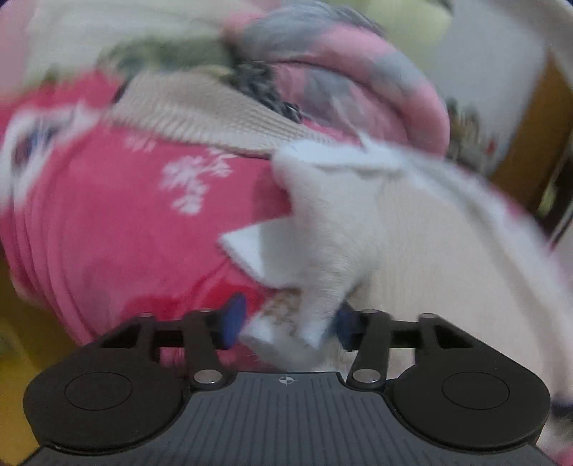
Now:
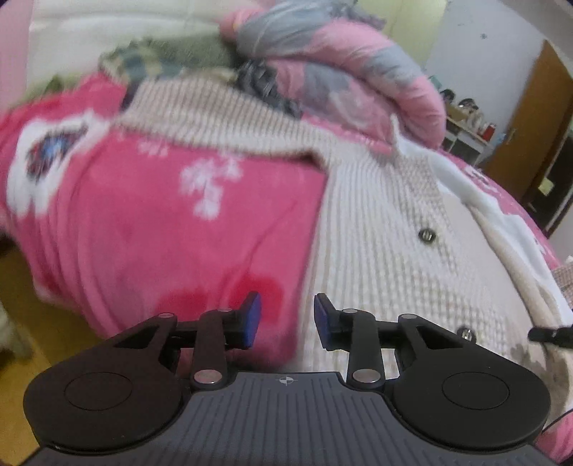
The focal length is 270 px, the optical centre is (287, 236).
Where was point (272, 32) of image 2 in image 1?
[275, 34]
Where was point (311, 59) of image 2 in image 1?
[314, 64]
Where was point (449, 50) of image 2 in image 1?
[452, 60]
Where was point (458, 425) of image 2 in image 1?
on the gripper
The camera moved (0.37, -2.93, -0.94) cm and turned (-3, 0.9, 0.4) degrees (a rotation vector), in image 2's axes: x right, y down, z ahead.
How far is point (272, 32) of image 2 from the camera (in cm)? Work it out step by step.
Match in image 1: (275, 34)
Lens distortion: too large to triangulate
Estimated depth ≈ 61.9 cm
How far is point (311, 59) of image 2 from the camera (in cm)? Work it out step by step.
Match in image 1: (314, 64)
Lens distortion: too large to triangulate
Estimated depth ≈ 66.6 cm
